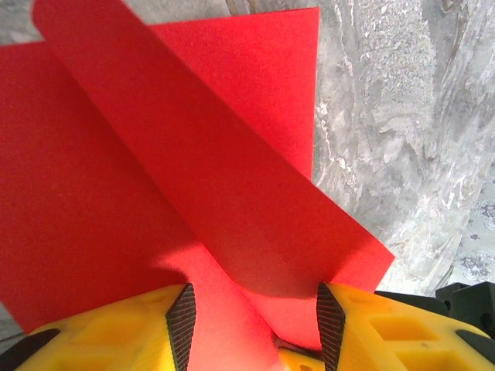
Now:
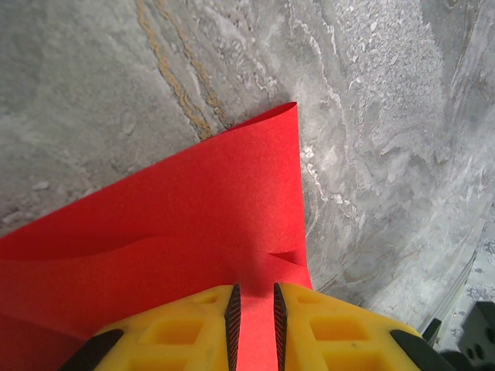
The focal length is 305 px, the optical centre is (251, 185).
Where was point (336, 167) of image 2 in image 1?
[343, 131]
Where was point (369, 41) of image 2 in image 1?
[379, 22]
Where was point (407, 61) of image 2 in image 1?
[407, 50]
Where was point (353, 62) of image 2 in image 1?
[365, 37]
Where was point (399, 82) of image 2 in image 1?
[399, 68]
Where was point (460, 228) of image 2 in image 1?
[441, 234]
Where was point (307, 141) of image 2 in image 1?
[323, 98]
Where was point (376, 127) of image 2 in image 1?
[378, 104]
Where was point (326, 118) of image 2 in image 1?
[340, 82]
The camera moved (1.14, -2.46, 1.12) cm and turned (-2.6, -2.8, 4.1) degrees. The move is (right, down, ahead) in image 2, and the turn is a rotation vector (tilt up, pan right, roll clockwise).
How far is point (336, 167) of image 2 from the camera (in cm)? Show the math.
Match in image 1: (343, 131)
Lens distortion: small
Without the rotation = (343, 131) rotated by (2.6, 2.8, -4.1) degrees = (356, 108)
Shift in y = 108 - 167 = -59 px
Pixels from centre = 108 - 185 = -77 px
Depth = (focal length * move down - pixels from centre * move ahead) / shift = (305 * (-2.46) - (-77) * 1.12) / (-59) = (-750.3 - (-86.24)) / (-59) = -664.06 / (-59) = 11.3 cm
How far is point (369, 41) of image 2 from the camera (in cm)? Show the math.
Match in image 1: (379, 22)
Lens distortion: small
Without the rotation = (379, 22) rotated by (2.6, 2.8, -4.1) degrees = (387, -10)
Shift in y = -10 - 41 = -51 px
Pixels from centre = -10 - 185 = -195 px
Depth = (focal length * move down - pixels from centre * move ahead) / shift = (305 * (-2.46) - (-195) * 1.12) / (-51) = (-750.3 - (-218.4)) / (-51) = -531.9 / (-51) = 10.4 cm
